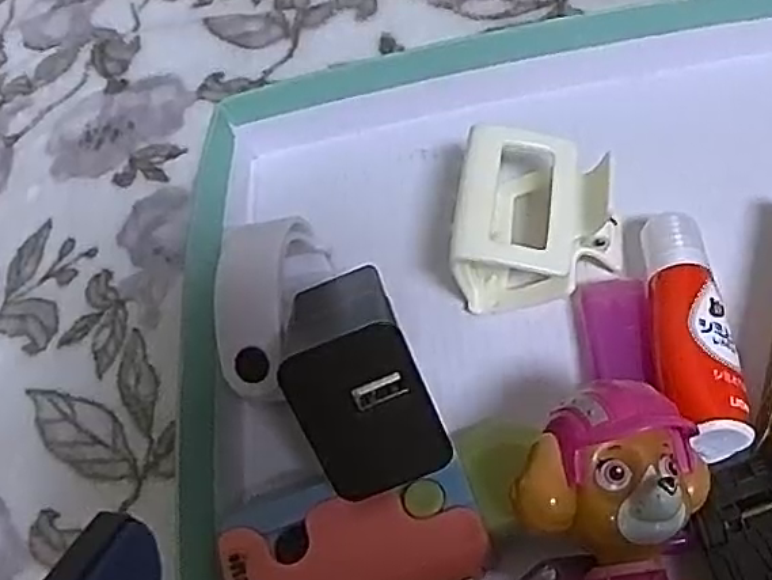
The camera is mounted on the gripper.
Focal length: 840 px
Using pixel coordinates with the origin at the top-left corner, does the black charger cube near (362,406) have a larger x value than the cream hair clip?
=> no
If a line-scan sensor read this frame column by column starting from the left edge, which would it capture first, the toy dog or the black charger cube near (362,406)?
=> the black charger cube
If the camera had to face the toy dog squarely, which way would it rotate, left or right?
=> right
